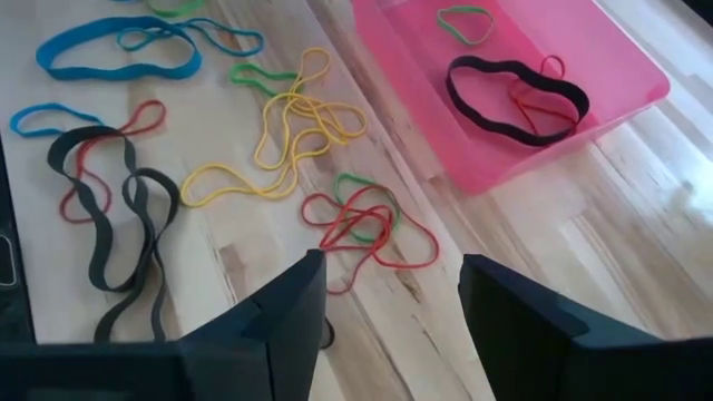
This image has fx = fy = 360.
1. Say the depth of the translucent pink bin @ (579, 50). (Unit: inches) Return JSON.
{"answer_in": 14.3}
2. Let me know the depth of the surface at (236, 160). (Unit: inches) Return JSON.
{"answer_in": 12.5}
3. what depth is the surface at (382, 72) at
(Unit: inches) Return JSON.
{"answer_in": 14.2}
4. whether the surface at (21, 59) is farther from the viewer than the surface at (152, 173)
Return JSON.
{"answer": true}
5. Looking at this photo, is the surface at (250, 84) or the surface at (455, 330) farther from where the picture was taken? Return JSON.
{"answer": "surface at (250, 84)"}
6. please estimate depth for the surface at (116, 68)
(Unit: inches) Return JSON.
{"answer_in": 13.7}
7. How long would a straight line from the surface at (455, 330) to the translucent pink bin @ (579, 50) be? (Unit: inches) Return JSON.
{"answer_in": 12.0}
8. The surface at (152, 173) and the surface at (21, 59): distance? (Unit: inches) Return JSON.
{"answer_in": 7.7}
